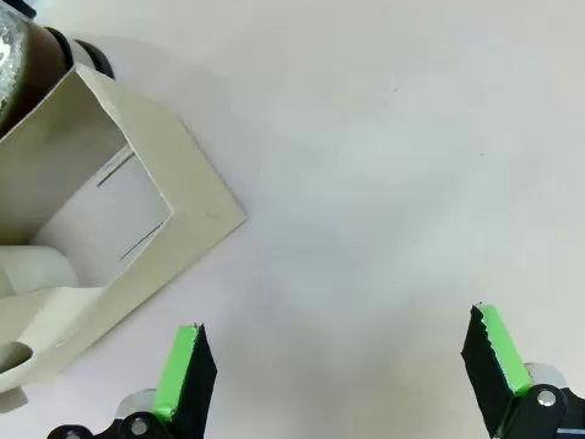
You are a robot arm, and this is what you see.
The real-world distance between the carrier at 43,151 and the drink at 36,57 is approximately 0.052 meters.
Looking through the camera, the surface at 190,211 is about 0.179 meters away.
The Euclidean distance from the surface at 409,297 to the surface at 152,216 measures 0.155 meters.
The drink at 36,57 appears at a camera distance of 0.202 meters.
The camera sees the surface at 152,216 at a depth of 0.258 meters.
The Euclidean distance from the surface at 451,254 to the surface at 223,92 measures 0.159 meters.
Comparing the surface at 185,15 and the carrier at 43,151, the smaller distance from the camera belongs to the carrier at 43,151.
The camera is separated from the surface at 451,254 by 0.226 meters.
